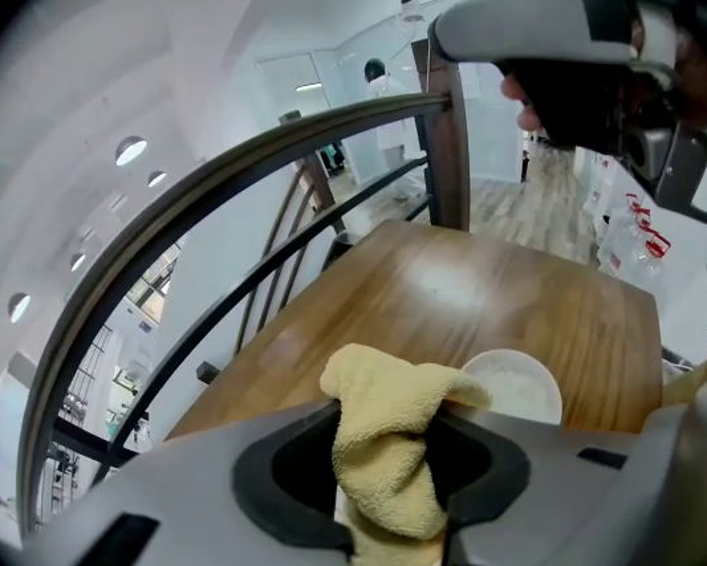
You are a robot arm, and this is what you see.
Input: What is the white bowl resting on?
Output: The white bowl is on the wooden table.
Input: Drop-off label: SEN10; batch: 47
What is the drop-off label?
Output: The drop-off label is SEN10.
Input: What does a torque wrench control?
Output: How tightly a fastener is turned
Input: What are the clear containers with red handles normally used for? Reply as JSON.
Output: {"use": "holding liquid such as water"}
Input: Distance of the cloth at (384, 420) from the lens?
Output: 6.7 cm
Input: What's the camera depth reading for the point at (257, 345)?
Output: 34.3 cm
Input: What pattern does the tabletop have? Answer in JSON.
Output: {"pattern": "wood grain"}
